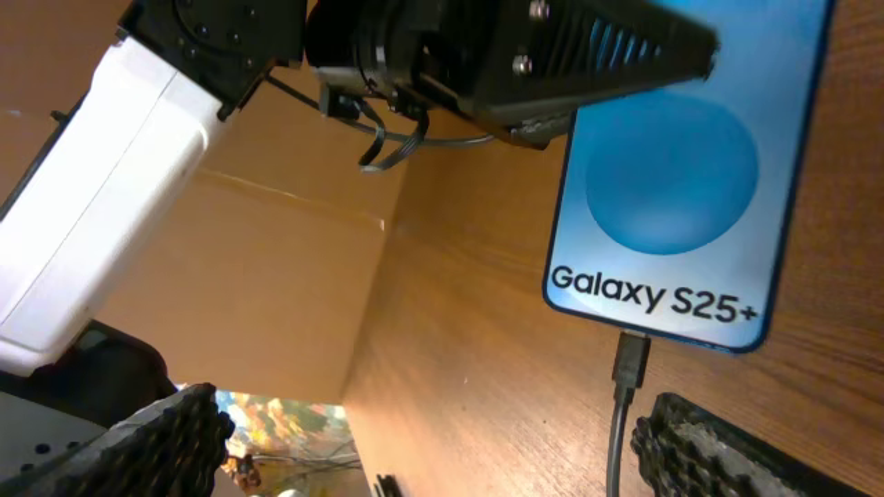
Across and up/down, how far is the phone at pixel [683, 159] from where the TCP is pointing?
8 centimeters to the right, then 3 centimeters up

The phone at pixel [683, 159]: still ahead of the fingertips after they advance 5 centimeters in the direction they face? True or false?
True

